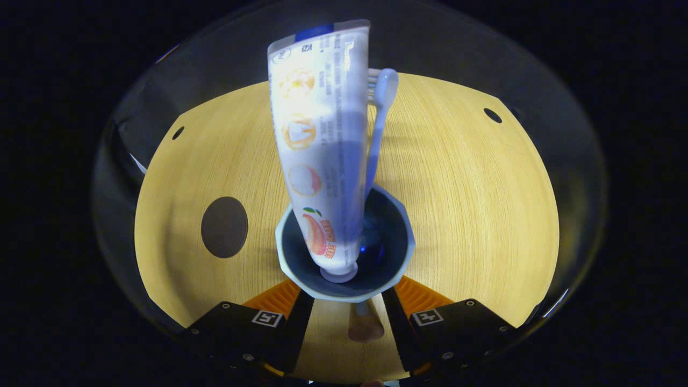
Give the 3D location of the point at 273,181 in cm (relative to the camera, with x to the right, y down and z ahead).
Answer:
(-8.6, -2.3, 19.5)

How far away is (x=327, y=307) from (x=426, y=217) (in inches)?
6.11

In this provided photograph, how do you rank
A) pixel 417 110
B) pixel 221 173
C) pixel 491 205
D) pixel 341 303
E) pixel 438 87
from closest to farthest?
pixel 341 303 → pixel 491 205 → pixel 221 173 → pixel 417 110 → pixel 438 87

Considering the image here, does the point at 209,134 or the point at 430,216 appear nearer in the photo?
the point at 430,216

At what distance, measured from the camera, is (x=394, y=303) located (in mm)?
86

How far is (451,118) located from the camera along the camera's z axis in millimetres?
224

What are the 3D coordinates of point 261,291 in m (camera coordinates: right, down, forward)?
(-0.096, 0.121, 0.152)

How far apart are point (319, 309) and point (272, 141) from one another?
0.817 ft

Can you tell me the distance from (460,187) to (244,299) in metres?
0.315

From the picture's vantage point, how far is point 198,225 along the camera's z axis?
0.585 ft

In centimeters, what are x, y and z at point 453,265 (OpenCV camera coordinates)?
(12.4, 8.8, 15.4)

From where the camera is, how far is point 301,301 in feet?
0.299

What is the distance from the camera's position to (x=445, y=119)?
223 mm

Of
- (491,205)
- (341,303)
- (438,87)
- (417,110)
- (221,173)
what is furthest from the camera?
(438,87)

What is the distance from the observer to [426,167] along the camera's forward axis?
19.4cm

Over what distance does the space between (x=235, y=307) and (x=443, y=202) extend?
0.220 metres

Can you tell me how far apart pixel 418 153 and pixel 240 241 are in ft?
0.833

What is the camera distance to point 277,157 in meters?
0.207

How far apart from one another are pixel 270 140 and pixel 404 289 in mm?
255

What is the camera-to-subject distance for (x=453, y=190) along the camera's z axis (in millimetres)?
183

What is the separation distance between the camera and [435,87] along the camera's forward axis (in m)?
0.259

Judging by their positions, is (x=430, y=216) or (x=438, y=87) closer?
(x=430, y=216)

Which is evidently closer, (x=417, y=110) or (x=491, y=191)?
(x=491, y=191)
